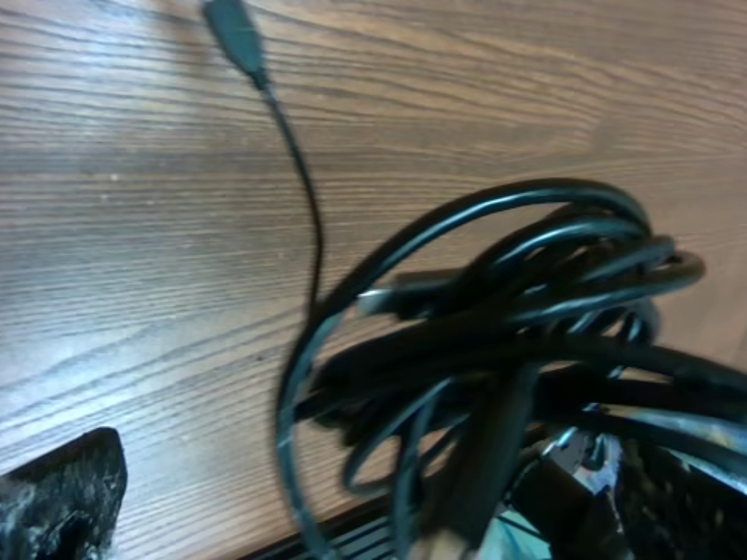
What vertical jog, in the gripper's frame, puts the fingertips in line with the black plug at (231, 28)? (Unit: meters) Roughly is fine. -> Shift 0.07 m up.
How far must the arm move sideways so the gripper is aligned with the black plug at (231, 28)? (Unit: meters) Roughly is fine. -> It comes to 0.07 m to the left.
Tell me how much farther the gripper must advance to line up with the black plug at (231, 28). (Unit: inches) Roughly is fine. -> Approximately 8 in.
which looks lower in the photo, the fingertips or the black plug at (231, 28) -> The fingertips are lower in the photo.
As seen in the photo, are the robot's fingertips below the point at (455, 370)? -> Yes.
